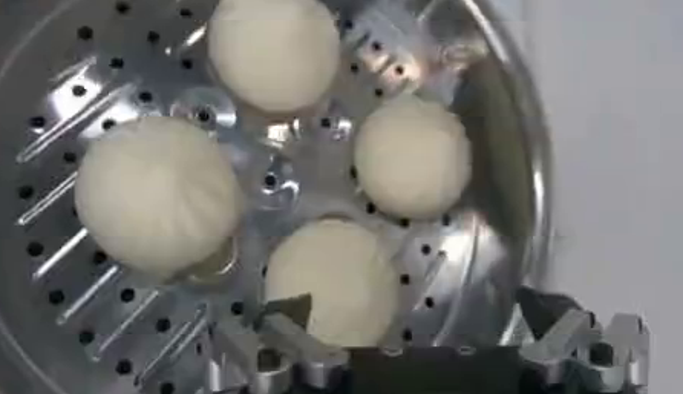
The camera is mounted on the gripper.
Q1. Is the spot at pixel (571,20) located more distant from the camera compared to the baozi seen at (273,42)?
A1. Yep

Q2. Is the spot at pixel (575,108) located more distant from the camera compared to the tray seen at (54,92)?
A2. Yep

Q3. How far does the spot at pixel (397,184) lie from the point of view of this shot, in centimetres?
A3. 29.0 cm

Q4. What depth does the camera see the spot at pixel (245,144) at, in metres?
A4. 0.298 m

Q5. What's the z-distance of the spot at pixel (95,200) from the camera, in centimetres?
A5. 22.9 cm

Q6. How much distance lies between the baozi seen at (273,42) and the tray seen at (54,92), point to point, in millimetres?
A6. 116 mm

